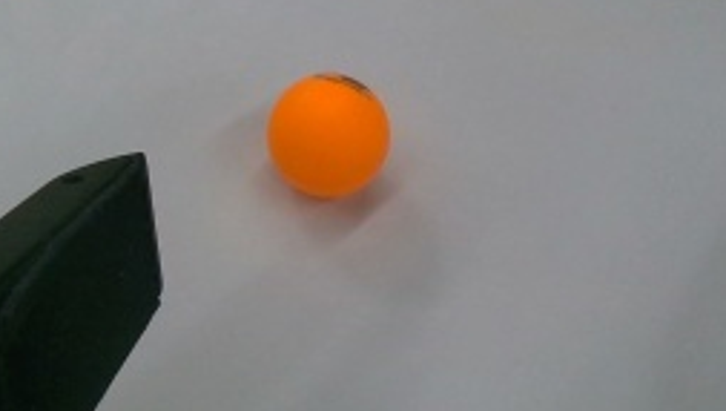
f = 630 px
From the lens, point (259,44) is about 25.5 centimetres away.
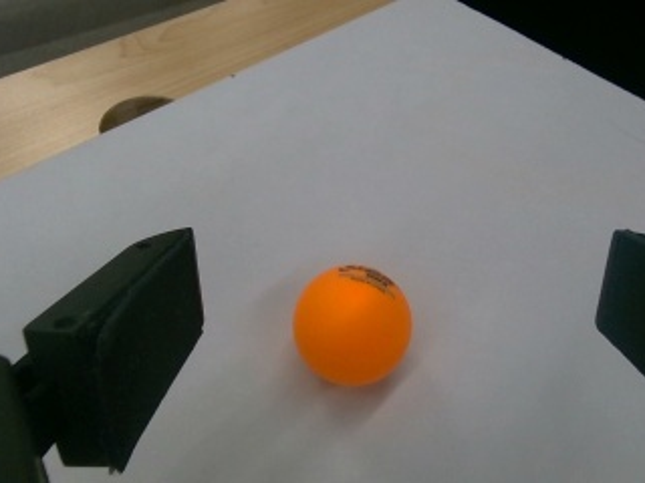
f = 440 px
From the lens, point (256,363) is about 16.1 centimetres away.
